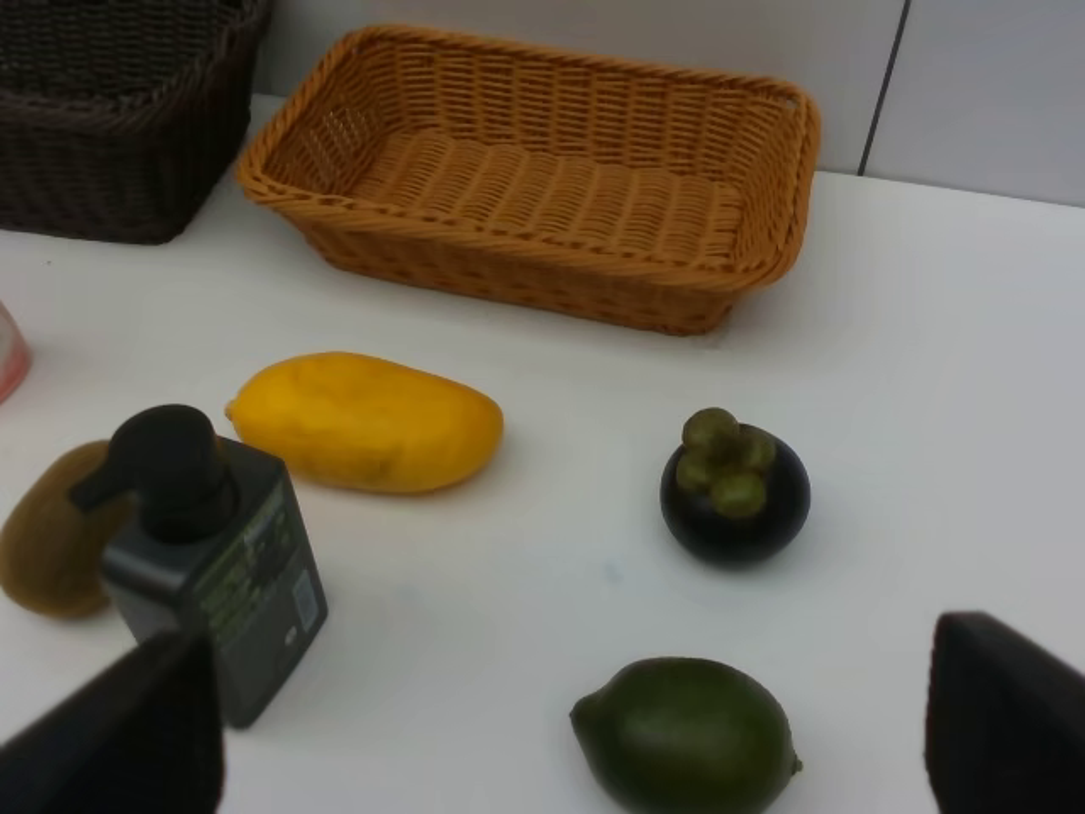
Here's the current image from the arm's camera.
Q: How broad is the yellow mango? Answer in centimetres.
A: approx. 6.1 centimeters
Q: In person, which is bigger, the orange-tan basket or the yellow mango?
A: the orange-tan basket
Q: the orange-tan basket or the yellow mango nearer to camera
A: the yellow mango
